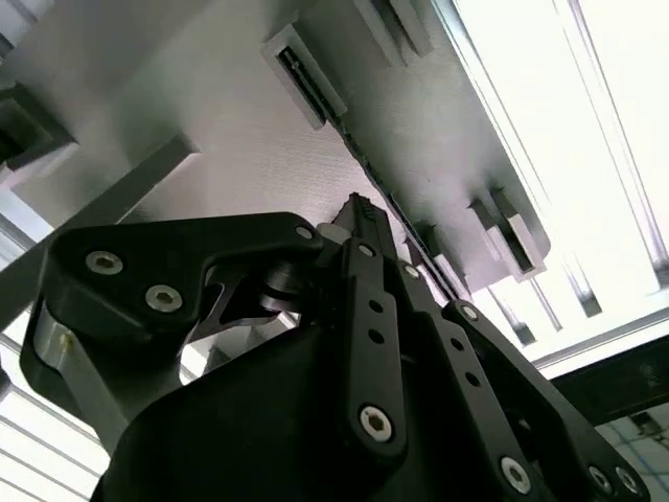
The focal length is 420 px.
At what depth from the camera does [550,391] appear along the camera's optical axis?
9.9 centimetres

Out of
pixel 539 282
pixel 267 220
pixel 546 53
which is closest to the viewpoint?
pixel 267 220

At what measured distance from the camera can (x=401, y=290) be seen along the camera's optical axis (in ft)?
0.39

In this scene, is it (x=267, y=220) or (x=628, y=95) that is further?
(x=628, y=95)

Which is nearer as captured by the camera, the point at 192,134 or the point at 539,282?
the point at 192,134

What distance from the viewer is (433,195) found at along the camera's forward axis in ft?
0.64

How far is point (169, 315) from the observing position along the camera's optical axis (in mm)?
73

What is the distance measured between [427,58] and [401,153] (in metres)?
0.04

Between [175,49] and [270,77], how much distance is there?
0.04 metres

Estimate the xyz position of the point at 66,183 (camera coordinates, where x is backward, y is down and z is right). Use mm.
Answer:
(-198, -31, -129)

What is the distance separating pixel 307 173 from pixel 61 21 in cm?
11.5

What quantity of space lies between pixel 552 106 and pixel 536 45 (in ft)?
0.09

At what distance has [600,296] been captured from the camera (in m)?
0.23

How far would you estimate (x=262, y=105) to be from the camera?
0.18 metres

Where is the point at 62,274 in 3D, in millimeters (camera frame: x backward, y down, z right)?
(-70, 5, -46)

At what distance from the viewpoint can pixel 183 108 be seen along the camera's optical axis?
0.583ft

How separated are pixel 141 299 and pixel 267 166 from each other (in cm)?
12.6

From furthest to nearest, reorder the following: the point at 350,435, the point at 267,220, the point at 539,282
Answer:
the point at 539,282 > the point at 267,220 > the point at 350,435

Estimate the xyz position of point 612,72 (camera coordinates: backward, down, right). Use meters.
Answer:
(-0.168, -0.072, 0.115)

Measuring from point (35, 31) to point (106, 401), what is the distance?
17.0 centimetres

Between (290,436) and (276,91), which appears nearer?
(290,436)

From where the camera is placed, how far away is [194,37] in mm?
163

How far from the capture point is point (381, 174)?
19.0 cm
